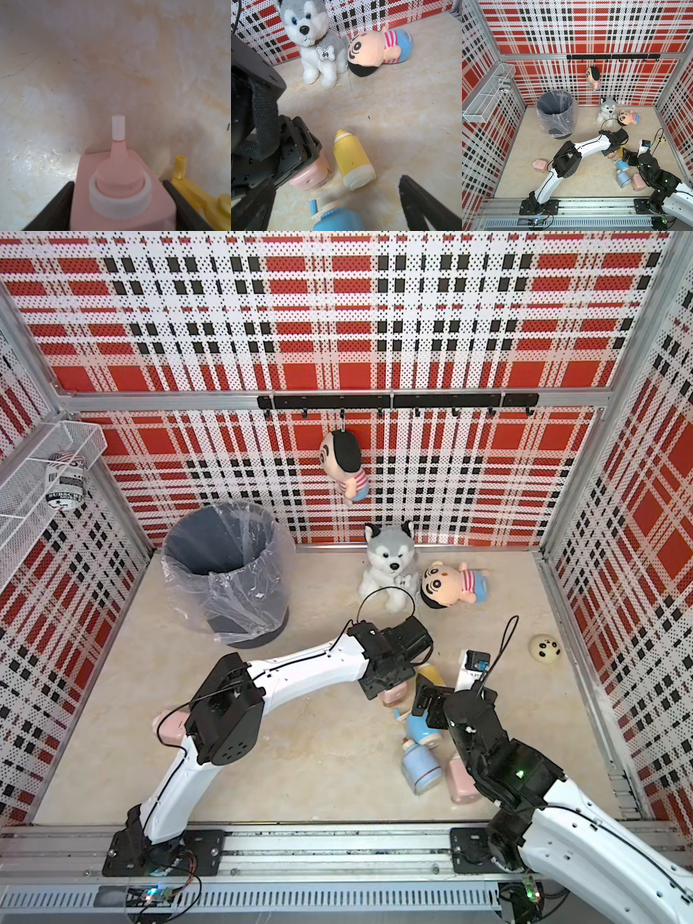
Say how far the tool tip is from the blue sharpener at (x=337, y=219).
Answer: 9.2 cm
